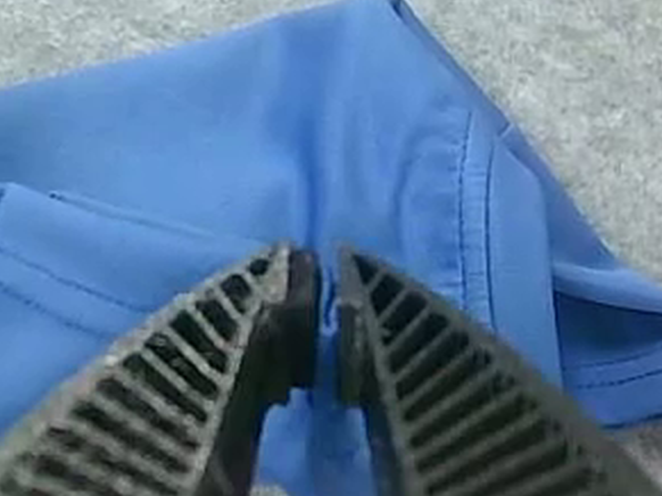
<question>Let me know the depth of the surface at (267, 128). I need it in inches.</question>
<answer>11.4in</answer>
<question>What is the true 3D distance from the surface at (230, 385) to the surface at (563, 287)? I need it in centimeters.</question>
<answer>18.8cm</answer>
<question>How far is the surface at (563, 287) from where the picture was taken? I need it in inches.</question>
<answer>11.2in</answer>
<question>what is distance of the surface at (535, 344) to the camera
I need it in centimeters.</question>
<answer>25.2cm</answer>
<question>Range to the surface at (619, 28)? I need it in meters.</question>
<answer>0.320m</answer>
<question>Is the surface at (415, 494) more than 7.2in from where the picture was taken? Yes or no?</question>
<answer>no</answer>
